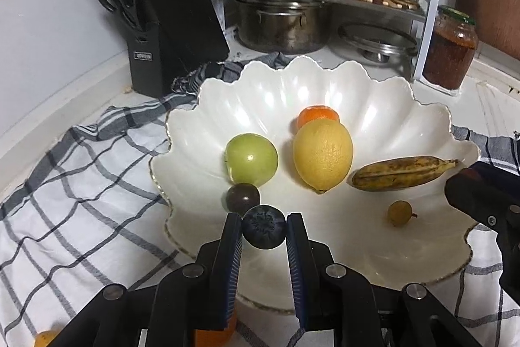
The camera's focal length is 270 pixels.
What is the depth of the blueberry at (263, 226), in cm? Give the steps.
True size: about 2.1 cm
Edge pixels: (263, 204), (263, 249)
Apparent size = 249 - 204 = 45 px
Depth = focal length * true size / apparent size = 270 * 2.1 / 45 = 12.6 cm
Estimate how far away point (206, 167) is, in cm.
24.4
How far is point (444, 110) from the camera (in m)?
0.231
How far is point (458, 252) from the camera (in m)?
0.129
